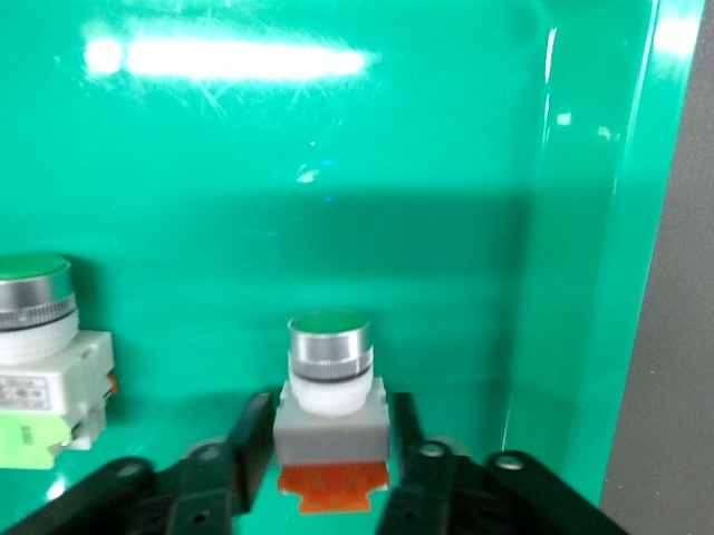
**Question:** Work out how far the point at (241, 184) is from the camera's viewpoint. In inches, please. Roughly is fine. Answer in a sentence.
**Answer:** Seen from the camera, the point at (241, 184) lies at a depth of 6 in.

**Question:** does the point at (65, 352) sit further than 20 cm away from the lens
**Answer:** No.

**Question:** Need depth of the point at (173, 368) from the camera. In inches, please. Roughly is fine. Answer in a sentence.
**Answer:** Along the camera's viewing axis, the point at (173, 368) is 6 in out.

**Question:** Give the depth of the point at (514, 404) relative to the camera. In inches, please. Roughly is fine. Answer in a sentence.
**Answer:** From the lens, the point at (514, 404) is about 6 in away.

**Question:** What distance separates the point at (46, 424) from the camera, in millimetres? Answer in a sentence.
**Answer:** The point at (46, 424) sits 131 mm from the camera.

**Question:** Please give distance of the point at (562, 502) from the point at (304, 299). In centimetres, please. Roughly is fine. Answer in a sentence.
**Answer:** The real-world distance between the point at (562, 502) and the point at (304, 299) is approximately 10 cm.

